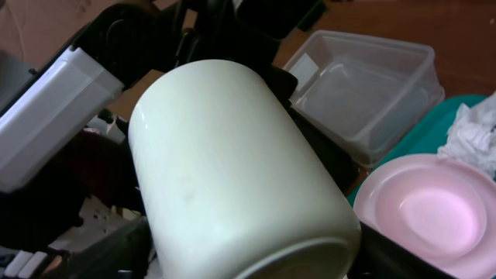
From the fingertips, the distance to the tissue at [473, 128] comes to 0.406 m.
